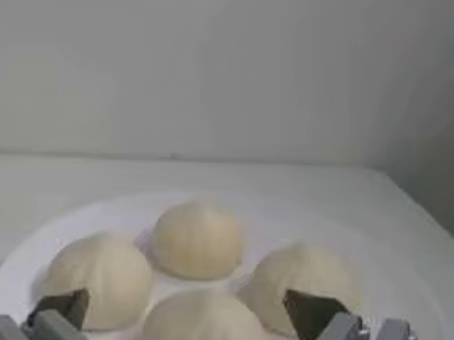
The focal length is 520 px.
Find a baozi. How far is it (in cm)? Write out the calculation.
Position in the image: (198, 239)
Endpoints: (149, 235), (242, 245)
Apparent size = √((242 − 149)² + (245 − 235)²) = 94 px
Physical size ≈ 7.7 cm
Depth = focal length × physical size ÷ apparent size = 520 × 7.7 ÷ 94 = 42.6 cm
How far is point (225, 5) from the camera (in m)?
0.593
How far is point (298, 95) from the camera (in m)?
0.645
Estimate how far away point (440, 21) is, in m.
0.619
